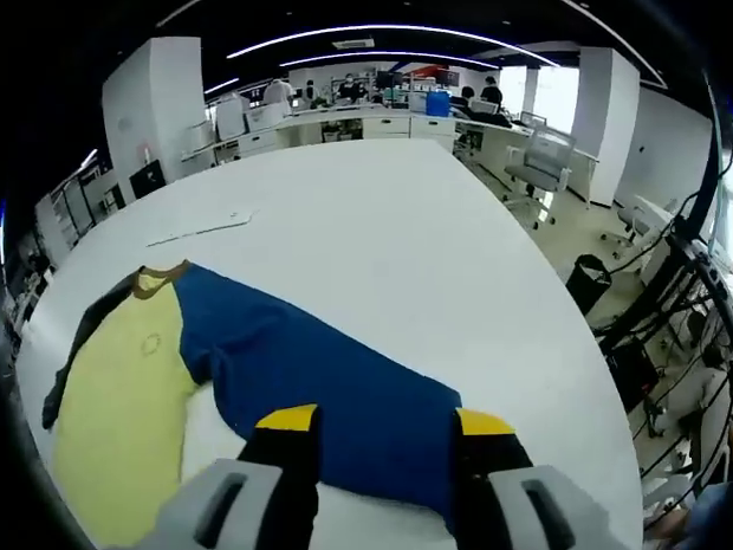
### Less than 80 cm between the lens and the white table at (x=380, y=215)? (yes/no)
yes

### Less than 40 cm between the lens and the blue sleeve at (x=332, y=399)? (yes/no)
yes

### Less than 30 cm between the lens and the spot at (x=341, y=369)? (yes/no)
yes

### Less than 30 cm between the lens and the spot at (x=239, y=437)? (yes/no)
yes

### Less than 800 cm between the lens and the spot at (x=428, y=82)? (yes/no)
yes

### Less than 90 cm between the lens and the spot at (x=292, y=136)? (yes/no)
no

